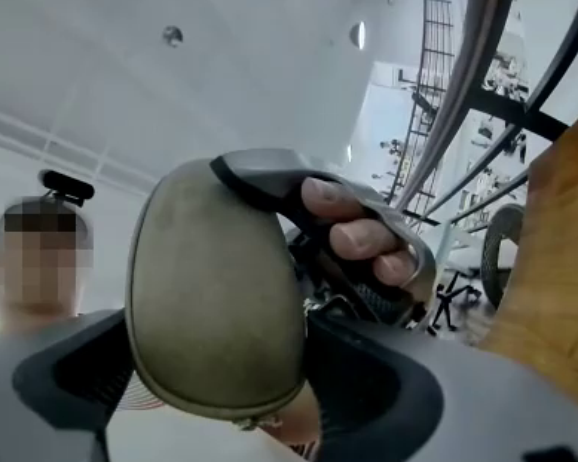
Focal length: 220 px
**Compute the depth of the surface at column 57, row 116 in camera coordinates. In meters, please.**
1.105 meters.

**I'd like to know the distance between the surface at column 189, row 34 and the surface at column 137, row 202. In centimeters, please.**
221.0 centimeters.

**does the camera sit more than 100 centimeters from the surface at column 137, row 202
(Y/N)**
Y.

